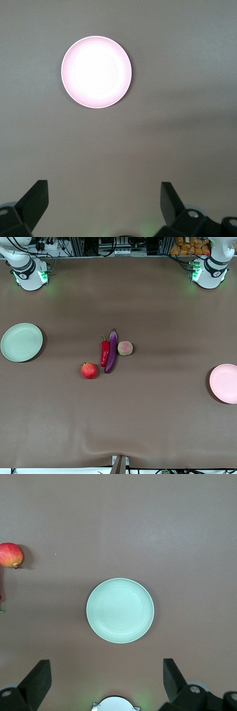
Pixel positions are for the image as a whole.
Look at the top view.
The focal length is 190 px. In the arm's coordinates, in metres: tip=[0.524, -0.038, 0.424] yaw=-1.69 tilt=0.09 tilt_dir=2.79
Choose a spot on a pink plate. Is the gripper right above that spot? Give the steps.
Pink plate: pixel (96, 71)
Going straight down, the gripper lands at: (116, 116)
Gap right in the picture ≈ -0.055 m
Gap up in the picture ≈ 0.136 m
Picture right, in the arm's axes = (cos(yaw), sin(yaw)) = (cos(-1.69), sin(-1.69)) = (-0.119, -0.993)
Picture up, in the arm's axes = (-sin(yaw), cos(yaw)) = (0.993, -0.119)
Move = gap right × picture right + gap up × picture up = -0.055 × (-0.119, -0.993) + 0.136 × (0.993, -0.119) = (0.142, 0.038) m
Target = tip + move = (0.524, -0.038) + (0.142, 0.038) = (0.666, 0.000) m
Distance to move = √(0.142² + 0.038²) = 0.147 m
Lined up (within 0.02 m)? 0.147 ≥ 0.02, so no
